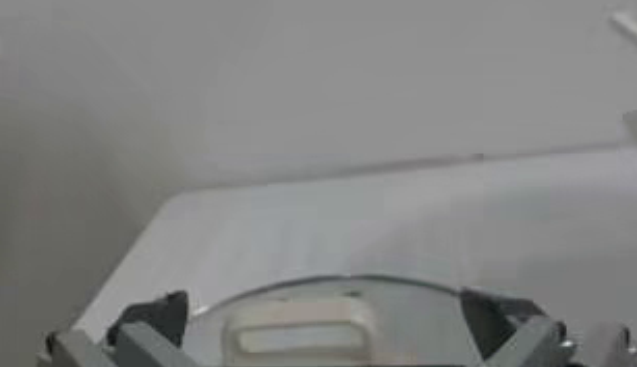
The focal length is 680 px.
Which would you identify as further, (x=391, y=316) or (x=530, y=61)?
(x=530, y=61)

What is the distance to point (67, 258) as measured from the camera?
81.5 centimetres

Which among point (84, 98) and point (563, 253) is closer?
point (563, 253)

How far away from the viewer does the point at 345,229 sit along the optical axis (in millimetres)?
612

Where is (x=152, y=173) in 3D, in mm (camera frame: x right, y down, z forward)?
(-187, -12, 762)

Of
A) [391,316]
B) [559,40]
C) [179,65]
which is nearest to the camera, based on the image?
[391,316]

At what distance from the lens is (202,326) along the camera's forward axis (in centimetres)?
49.8

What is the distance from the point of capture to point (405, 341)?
451mm

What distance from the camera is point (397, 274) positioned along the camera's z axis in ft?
1.732

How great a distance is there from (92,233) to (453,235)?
44.1 cm

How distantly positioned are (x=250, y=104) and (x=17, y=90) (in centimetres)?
26.4

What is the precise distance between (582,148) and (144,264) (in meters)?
0.444

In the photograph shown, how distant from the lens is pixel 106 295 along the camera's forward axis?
56.5 centimetres

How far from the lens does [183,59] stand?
709 mm

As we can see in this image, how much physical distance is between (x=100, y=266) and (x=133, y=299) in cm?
28.4

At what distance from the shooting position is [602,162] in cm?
66.0

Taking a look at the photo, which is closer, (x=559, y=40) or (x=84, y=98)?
(x=559, y=40)

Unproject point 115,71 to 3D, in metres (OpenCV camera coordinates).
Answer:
(-0.220, -0.121, 0.722)

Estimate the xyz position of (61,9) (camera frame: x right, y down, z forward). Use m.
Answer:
(-0.273, -0.185, 0.702)

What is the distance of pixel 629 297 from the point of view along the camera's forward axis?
45.9 centimetres

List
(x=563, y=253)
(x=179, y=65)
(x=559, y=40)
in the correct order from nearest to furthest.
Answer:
(x=563, y=253), (x=559, y=40), (x=179, y=65)

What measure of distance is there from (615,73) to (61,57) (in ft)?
1.876

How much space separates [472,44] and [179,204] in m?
0.342
